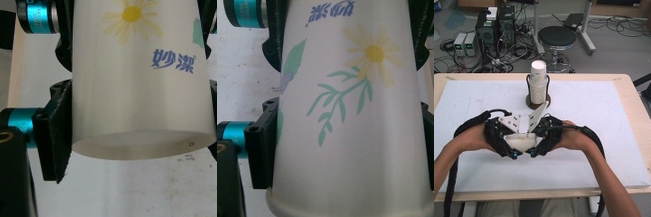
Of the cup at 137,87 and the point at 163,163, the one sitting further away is the point at 163,163.
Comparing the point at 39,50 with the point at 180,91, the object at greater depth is the point at 39,50.
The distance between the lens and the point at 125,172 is 20 cm.
